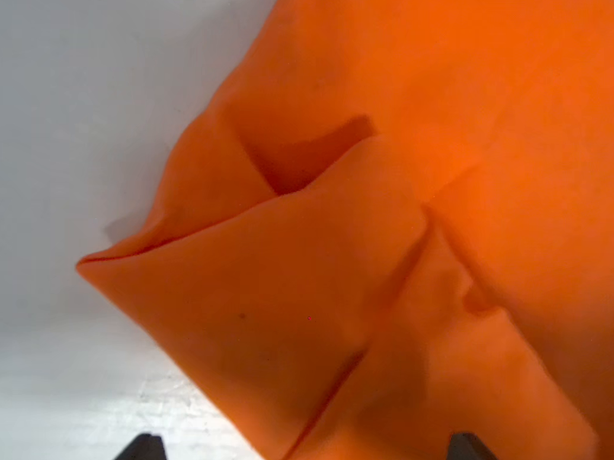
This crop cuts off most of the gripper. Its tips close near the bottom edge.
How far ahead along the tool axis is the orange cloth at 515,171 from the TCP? 90 mm or so.
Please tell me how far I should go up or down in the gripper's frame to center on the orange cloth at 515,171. Move 33 mm up.
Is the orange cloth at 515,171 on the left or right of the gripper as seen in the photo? Confirmed: right.
